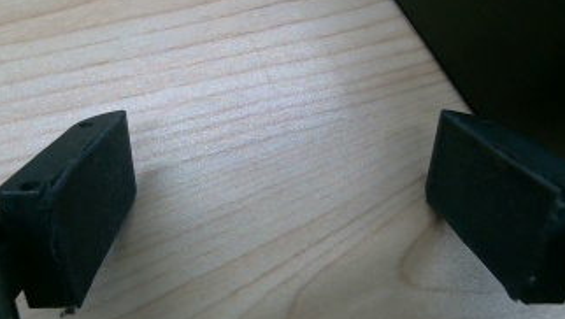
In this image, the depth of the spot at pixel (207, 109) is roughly 4.3 in.
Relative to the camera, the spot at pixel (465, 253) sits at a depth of 3.9 in.
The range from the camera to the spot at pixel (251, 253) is 3.7 in.
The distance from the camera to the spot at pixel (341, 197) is 4.0 in.
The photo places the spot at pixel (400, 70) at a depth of 4.7 in.
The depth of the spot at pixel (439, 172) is 3.6 in.
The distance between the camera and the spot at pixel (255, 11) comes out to 4.9 in.
